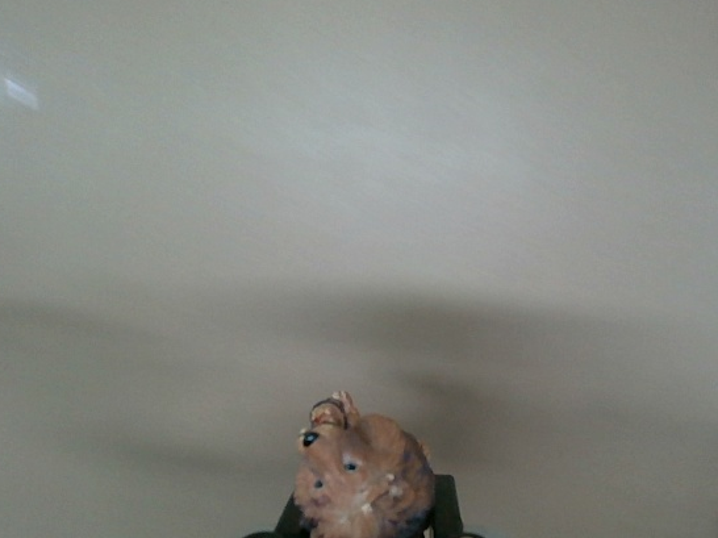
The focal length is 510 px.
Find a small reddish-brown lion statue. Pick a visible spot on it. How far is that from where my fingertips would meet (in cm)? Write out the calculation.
Where the fingertips would meet: pixel (375, 504), depth ≈ 16.4 cm
Small reddish-brown lion statue: pixel (364, 499), depth ≈ 10.8 cm
Ahead = object depth - fingertip depth = 10.8 - 16.4 = -5.6 cm
Right of the fingertips ≈ 0.1 cm
Down from the fingertips ≈ -2.2 cm
Straight-line distance = sqrt(ahead^2 + right^2 + down^2) = sqrt((-5.6)^2 + 0.1^2 + (-2.2)^2) = 6.0 cm
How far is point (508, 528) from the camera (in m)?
0.32
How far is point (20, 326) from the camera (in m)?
0.31
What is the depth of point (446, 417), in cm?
31.2
